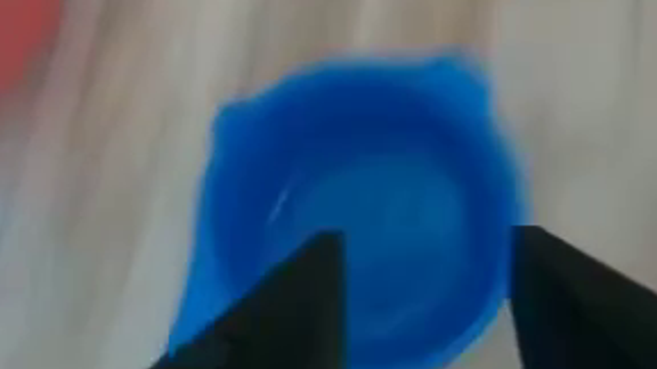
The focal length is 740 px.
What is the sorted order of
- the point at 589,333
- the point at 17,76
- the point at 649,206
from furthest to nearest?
the point at 17,76 > the point at 649,206 > the point at 589,333

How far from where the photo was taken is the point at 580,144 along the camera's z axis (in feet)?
0.758

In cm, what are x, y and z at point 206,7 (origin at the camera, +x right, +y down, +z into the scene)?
(-4.2, -6.1, 25.1)

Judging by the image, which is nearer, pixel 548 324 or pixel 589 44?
pixel 548 324

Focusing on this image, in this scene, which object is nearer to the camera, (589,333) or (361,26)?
(589,333)

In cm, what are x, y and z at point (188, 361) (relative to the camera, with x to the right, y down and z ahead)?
(-1.3, 1.6, 6.8)

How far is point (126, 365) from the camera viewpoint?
0.229 meters

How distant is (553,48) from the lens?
23.8cm

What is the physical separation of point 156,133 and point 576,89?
13.7cm

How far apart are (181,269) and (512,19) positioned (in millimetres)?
135

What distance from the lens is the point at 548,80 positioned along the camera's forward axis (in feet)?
0.775

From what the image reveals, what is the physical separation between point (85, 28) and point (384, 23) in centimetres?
10.2

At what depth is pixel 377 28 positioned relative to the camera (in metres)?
0.245

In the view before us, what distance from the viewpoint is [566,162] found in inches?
9.07

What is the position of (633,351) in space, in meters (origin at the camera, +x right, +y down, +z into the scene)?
(0.028, 0.015, 0.068)

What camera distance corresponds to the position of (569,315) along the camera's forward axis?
82mm

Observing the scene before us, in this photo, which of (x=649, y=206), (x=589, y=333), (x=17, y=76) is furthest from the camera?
(x=17, y=76)

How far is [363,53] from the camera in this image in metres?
0.243

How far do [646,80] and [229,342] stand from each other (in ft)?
0.667

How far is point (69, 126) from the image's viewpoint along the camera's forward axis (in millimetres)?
246

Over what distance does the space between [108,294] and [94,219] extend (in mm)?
24

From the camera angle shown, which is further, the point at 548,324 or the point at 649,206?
the point at 649,206

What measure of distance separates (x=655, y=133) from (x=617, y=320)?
0.575 ft
